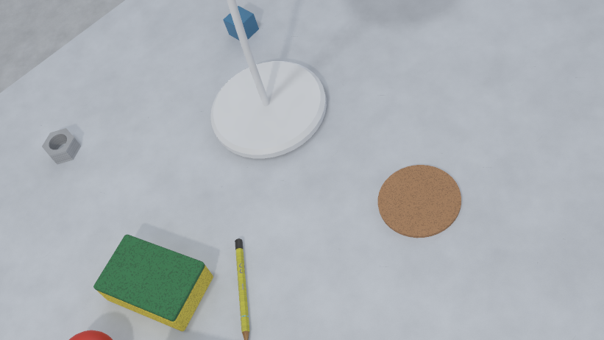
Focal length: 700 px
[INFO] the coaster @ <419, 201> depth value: 764 mm
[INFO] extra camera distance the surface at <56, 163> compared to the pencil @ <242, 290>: 157 mm
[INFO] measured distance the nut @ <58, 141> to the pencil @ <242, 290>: 348 mm
